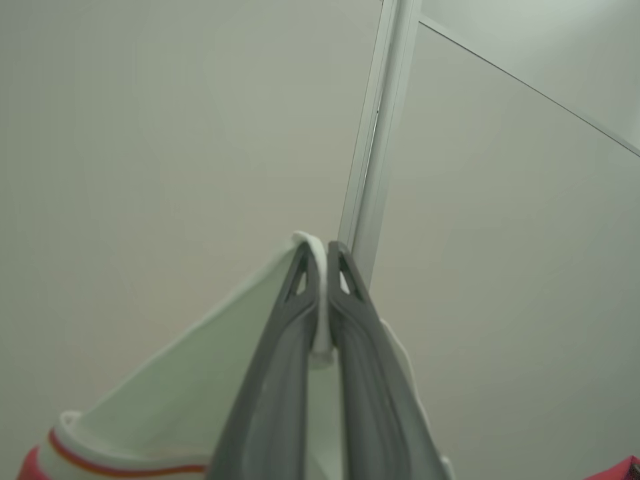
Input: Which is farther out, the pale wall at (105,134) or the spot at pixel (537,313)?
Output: The spot at pixel (537,313).
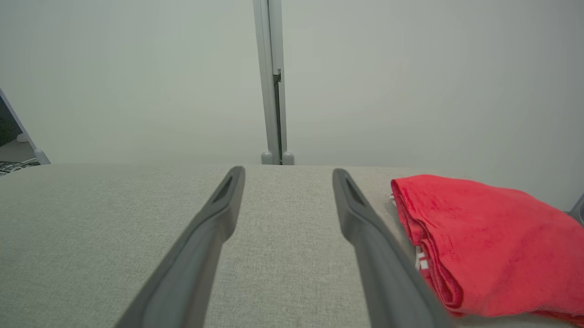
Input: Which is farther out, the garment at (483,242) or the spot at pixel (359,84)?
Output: The spot at pixel (359,84).
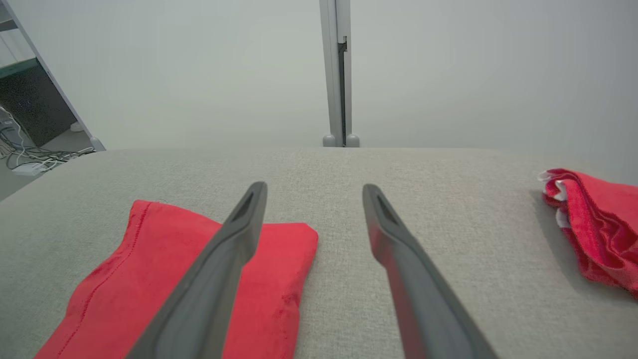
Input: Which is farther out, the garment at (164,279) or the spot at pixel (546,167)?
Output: The spot at pixel (546,167).
